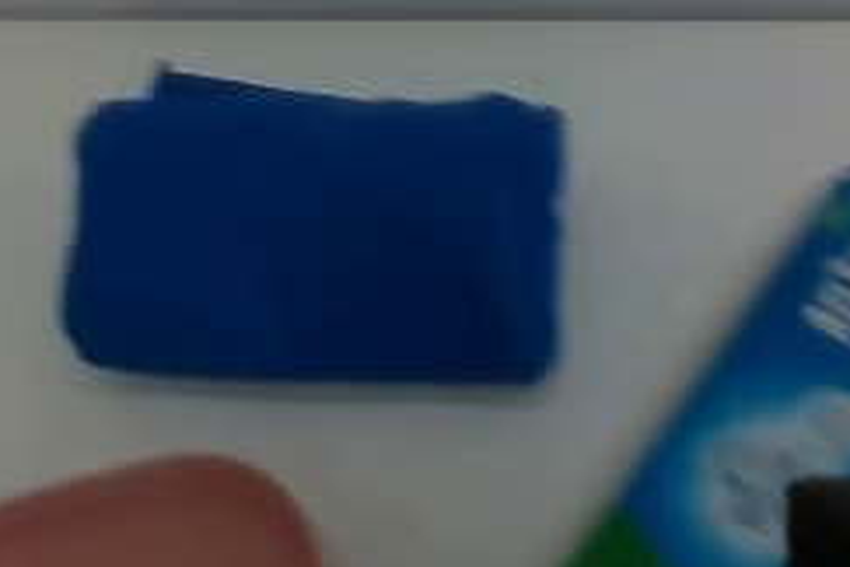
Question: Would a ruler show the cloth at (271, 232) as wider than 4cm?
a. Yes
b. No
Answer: a. Yes

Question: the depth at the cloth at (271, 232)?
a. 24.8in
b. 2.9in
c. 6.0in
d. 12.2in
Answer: a. 24.8in

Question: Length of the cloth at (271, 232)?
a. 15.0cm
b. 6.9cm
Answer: a. 15.0cm

